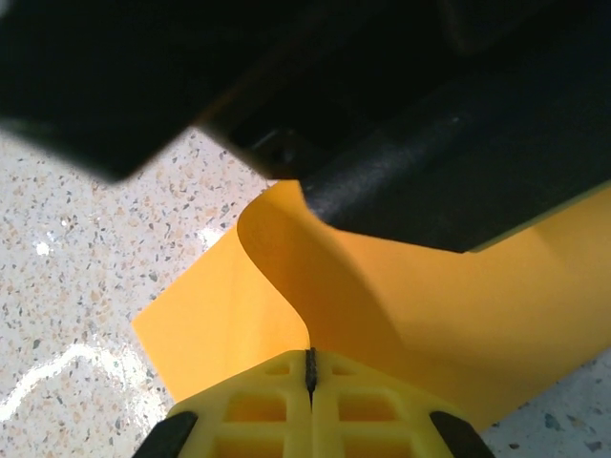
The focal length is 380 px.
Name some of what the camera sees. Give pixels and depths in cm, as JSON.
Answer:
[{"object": "sheet", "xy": [221, 323], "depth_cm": 13.7}]

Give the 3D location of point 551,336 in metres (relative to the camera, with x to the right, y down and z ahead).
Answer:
(0.065, 0.028, 0.099)

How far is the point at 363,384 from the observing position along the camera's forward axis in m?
0.072

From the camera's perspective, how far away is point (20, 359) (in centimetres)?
17.2

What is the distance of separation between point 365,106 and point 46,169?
19.1 cm

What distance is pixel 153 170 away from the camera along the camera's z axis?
0.156m

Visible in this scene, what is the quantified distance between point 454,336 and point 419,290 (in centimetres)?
1.6

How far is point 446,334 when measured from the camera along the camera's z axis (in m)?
0.109

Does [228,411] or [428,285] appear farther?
[428,285]

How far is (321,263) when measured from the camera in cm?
12.7

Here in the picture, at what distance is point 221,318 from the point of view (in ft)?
0.449

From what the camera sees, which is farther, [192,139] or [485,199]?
[192,139]

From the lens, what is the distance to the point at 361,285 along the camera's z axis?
121 millimetres

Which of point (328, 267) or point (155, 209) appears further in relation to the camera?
point (155, 209)

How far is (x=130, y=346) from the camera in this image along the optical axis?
0.494 ft

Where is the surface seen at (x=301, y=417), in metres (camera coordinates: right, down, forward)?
(-0.001, 0.030, 0.061)

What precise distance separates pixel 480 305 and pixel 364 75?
0.281ft

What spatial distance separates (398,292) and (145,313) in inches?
3.94
